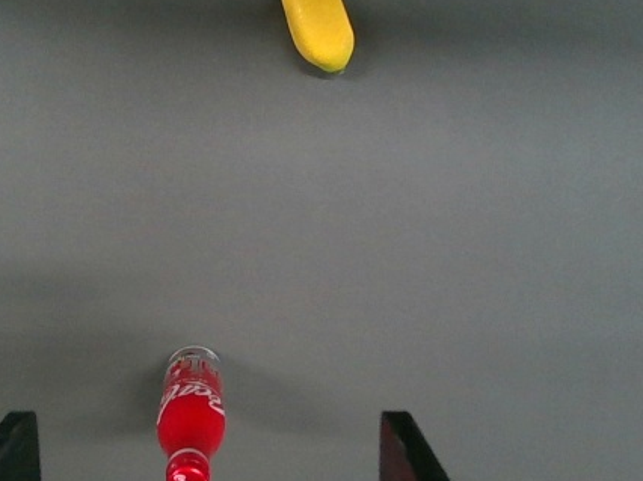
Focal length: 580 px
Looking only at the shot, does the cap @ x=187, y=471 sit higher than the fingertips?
no
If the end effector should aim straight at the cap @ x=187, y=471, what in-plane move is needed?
left 2.4 centimetres, then down 13.0 centimetres
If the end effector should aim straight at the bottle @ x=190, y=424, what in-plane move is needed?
left 2.6 centimetres, then down 12.1 centimetres
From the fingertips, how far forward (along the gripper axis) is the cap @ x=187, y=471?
around 19.6 centimetres
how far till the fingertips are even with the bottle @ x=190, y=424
around 24.0 centimetres
